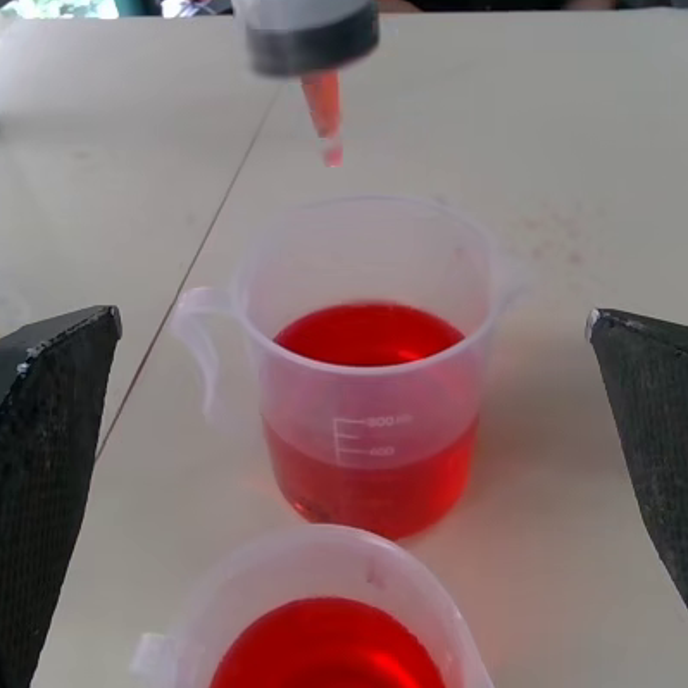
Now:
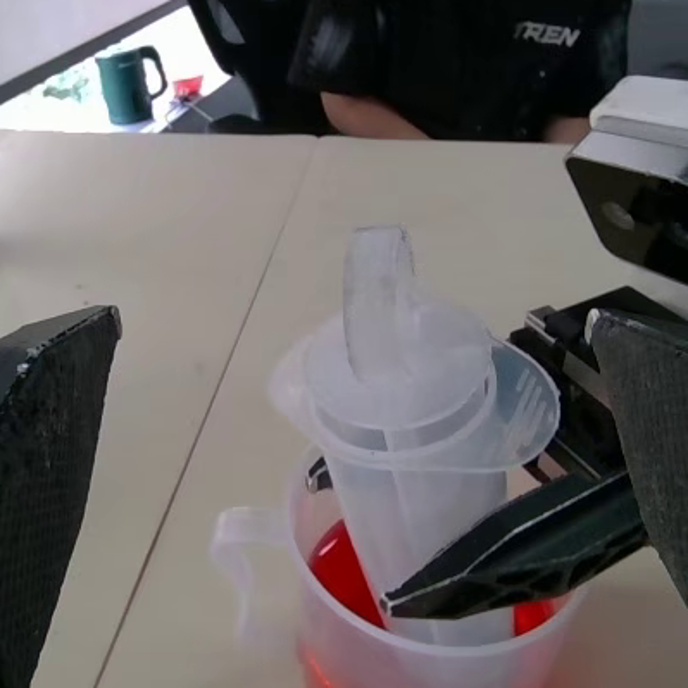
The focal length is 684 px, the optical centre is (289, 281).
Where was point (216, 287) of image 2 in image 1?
[209, 151]
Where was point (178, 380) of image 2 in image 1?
[170, 230]
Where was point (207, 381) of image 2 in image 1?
[198, 231]
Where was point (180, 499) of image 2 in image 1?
[169, 326]
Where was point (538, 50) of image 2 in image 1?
out of view
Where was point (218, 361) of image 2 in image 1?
[208, 213]
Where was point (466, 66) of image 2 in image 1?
out of view
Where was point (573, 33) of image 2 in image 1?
out of view
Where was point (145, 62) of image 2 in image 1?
out of view
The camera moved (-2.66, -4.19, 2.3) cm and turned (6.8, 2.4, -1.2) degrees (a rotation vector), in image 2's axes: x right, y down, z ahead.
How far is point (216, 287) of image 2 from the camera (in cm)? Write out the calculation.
Match in image 1: (209, 151)
Lens distortion: small
Corrected for the turn = (209, 151) rotated by (-6.8, -2.4, 1.2) degrees = (183, 231)
Disparity in y = 231 − 287 = -56 px
Pixels from centre = 231 − 281 = -50 px
Depth = (focal length × move down − pixels from centre × move ahead) ÷ disparity = (684 × (-4.19) − (-50) × 2.3) ÷ (-56) = (-2865.96 − (-115)) ÷ (-56) = -2750.96 ÷ (-56) = 49.1 cm
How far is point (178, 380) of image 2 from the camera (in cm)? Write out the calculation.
Match in image 1: (170, 230)
Lens distortion: small
Corrected for the turn = (170, 230) rotated by (-6.8, -2.4, 1.2) degrees = (141, 308)
Disparity in y = 308 − 380 = -72 px
Pixels from centre = 308 − 281 = 27 px
Depth = (focal length × move down − pixels from centre × move ahead) ÷ disparity = (684 × (-4.19) − 27 × 2.3) ÷ (-72) = (-2865.96 − 62.1) ÷ (-72) = -2928.06 ÷ (-72) = 40.7 cm
